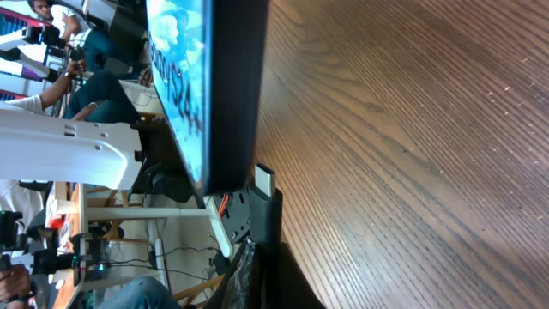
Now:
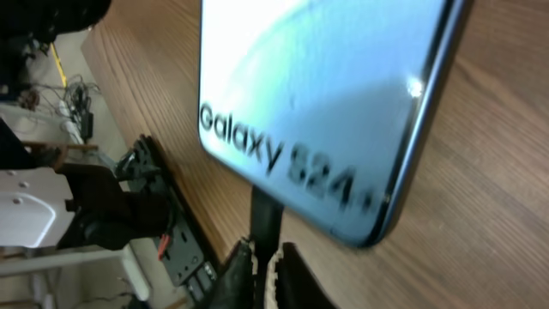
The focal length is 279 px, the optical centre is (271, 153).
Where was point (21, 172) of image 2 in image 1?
[104, 125]
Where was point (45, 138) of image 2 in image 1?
[157, 110]
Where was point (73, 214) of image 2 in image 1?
[140, 163]
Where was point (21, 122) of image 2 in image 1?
[140, 97]
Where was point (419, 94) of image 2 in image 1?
moved
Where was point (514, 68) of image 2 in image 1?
out of view
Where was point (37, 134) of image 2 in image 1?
[151, 107]
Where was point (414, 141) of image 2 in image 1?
moved
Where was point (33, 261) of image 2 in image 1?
[146, 210]
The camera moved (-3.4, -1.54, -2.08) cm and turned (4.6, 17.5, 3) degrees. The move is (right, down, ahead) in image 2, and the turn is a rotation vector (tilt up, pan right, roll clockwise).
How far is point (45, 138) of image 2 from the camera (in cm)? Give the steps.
Match in image 1: (157, 110)
Lens distortion: small
With the camera's turn undone = (157, 110) rotated by (-4.6, -17.5, -3) degrees = (39, 136)
Shift in x = 39 - 45 = -6 px, too small to triangulate
Depth: about 253.9 cm
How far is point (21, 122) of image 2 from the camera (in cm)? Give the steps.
Match in image 1: (140, 97)
Lens distortion: small
With the camera's turn undone = (140, 97) rotated by (-4.6, -17.5, -3) degrees = (14, 121)
Shift in x = 14 - 21 = -7 px, too small to triangulate
Depth: about 272.7 cm
